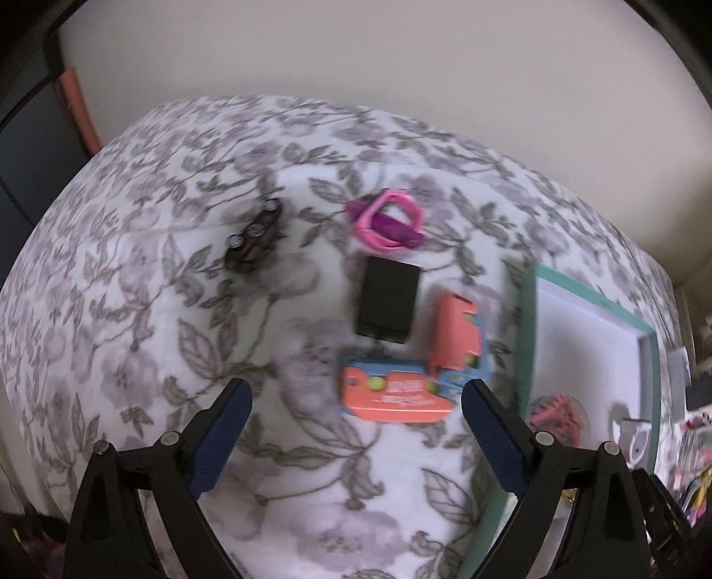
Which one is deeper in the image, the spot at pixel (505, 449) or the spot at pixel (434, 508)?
The spot at pixel (434, 508)
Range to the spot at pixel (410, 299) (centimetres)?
18.3 centimetres
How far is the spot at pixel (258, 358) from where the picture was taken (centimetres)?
18.7 centimetres
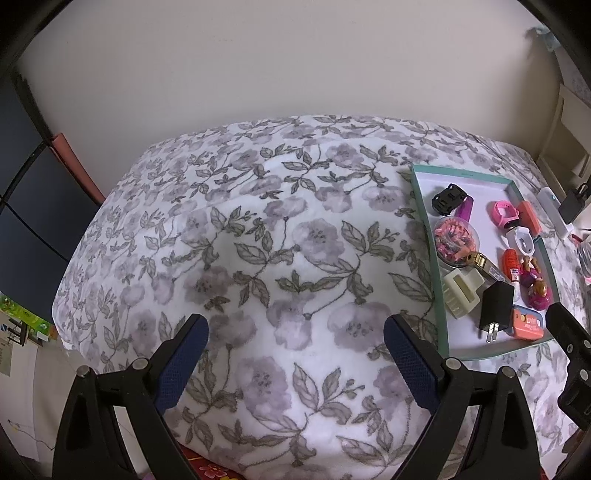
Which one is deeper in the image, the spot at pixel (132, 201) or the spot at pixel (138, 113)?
The spot at pixel (138, 113)
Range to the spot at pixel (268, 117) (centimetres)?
55.5 centimetres
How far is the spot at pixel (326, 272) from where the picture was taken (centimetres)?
28.1 centimetres
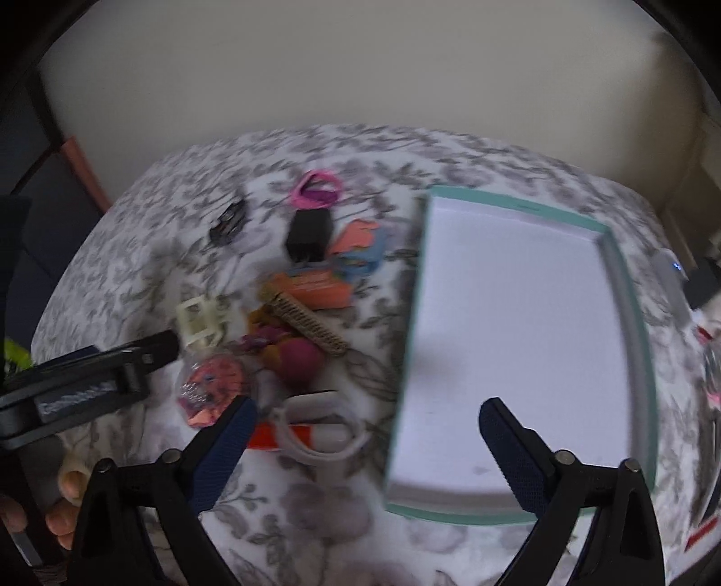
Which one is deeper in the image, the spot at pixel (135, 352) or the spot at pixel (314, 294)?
The spot at pixel (314, 294)
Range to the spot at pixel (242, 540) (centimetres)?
14.7 centimetres
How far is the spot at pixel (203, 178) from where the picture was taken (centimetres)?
41.7 centimetres
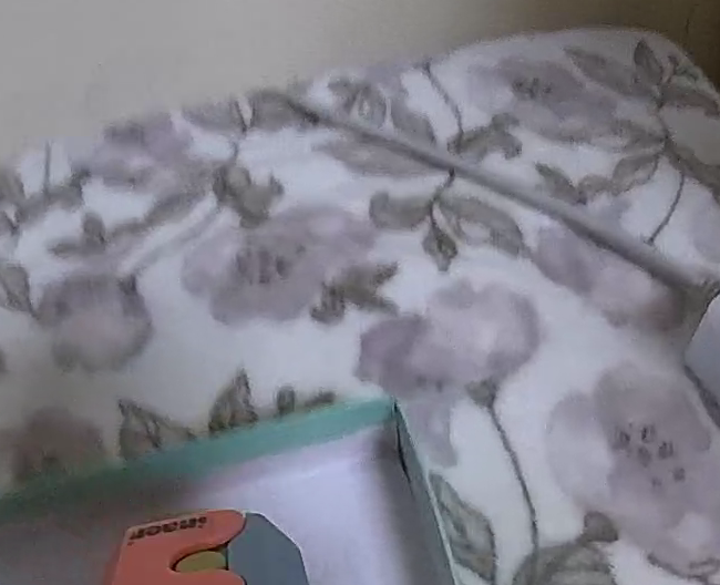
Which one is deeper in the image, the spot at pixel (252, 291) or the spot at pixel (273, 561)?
The spot at pixel (252, 291)
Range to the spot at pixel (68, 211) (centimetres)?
31.6 centimetres
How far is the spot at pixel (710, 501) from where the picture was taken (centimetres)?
20.0 centimetres
